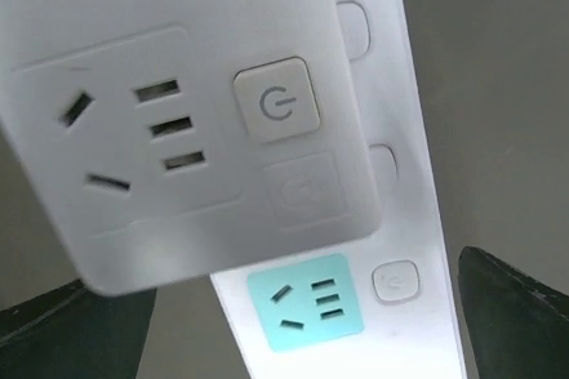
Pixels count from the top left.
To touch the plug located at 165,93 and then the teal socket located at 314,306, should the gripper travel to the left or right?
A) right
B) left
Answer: A
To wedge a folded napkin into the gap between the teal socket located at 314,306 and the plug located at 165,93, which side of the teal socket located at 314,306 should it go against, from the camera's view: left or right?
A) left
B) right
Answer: A
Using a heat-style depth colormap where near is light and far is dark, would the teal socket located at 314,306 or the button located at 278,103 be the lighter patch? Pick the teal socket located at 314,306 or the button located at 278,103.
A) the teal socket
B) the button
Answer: B
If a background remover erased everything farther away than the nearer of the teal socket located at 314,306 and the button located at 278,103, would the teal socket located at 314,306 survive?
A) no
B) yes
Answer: A
